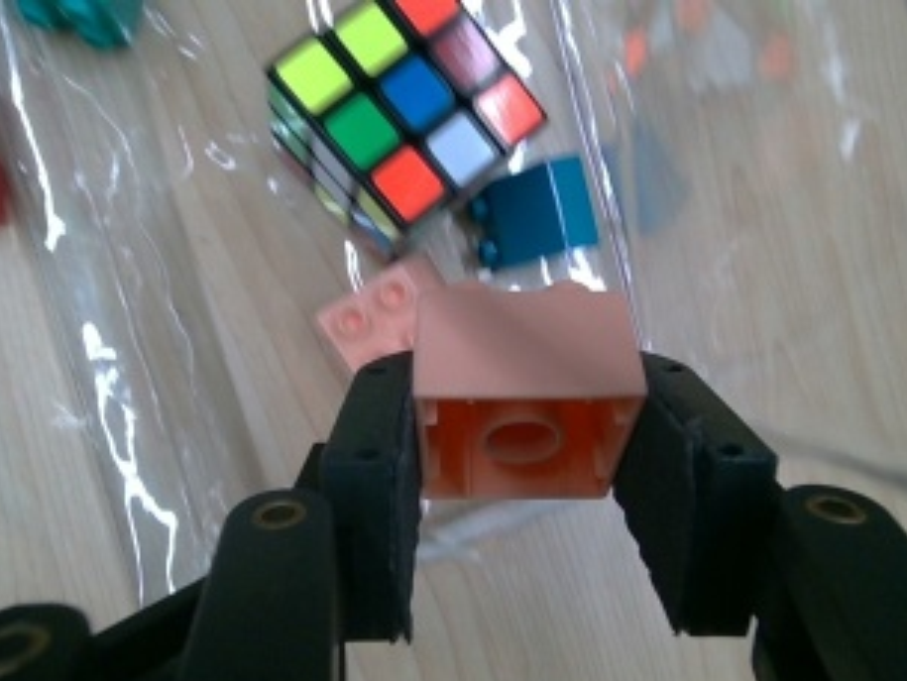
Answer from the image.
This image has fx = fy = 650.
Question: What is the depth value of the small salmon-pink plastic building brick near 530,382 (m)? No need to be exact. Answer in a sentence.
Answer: The small salmon-pink plastic building brick near 530,382 appears at a camera distance of 0.09 metres.

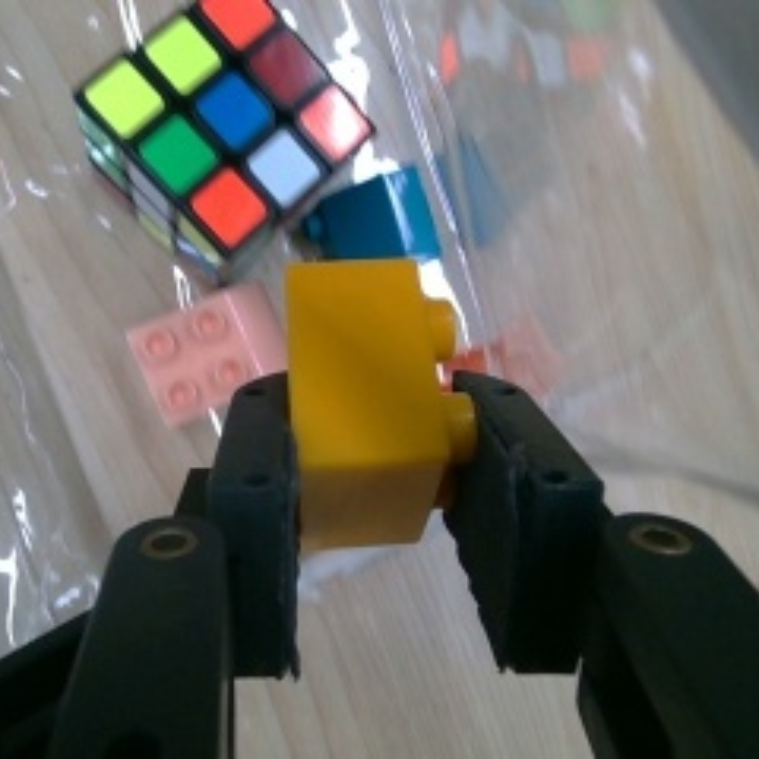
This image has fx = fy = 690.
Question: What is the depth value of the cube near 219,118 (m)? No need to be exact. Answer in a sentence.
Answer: The cube near 219,118 appears at a camera distance of 0.17 metres.

